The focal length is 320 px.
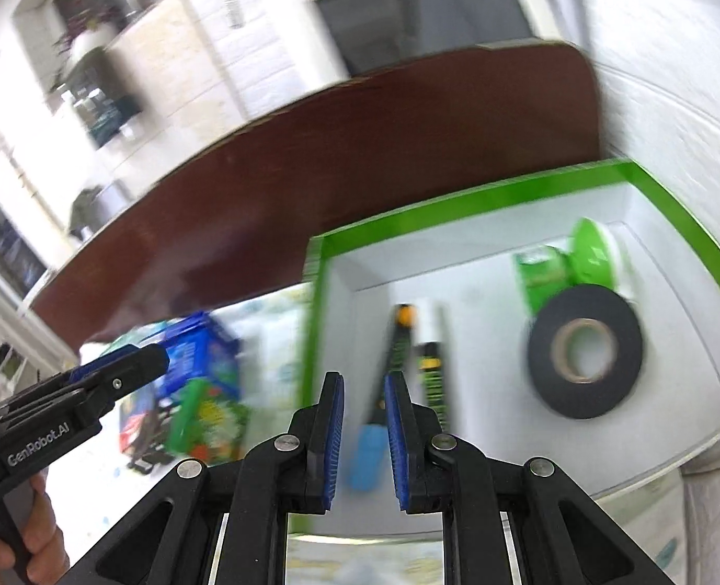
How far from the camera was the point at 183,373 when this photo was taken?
230 millimetres

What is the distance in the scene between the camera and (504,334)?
209 millimetres

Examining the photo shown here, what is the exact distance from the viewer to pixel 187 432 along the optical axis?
0.185m

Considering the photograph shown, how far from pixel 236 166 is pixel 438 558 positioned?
0.292 meters

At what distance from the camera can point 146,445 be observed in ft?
0.753

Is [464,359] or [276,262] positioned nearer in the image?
[464,359]

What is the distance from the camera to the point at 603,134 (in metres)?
0.175

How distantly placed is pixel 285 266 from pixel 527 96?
0.243 meters

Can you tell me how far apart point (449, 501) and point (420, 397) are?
0.143m

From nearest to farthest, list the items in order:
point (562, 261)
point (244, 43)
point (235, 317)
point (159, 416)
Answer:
point (562, 261)
point (159, 416)
point (235, 317)
point (244, 43)

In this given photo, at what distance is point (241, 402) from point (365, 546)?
6.38 inches

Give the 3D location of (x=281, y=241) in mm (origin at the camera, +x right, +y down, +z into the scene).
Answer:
(-67, -44, 267)

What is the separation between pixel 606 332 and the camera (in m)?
0.136

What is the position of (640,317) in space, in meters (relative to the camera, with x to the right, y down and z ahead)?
(0.203, 0.017, 0.166)

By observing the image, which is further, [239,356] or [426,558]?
[239,356]

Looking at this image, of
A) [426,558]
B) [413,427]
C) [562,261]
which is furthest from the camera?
[562,261]

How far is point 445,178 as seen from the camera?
0.221 m

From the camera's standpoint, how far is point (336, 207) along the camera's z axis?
243 mm

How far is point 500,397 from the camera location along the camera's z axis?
0.597ft

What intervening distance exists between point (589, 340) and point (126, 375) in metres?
0.247

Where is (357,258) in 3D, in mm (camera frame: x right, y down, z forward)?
(-2, -28, 263)

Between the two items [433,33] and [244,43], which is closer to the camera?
[433,33]

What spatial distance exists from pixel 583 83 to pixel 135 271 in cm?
45.0
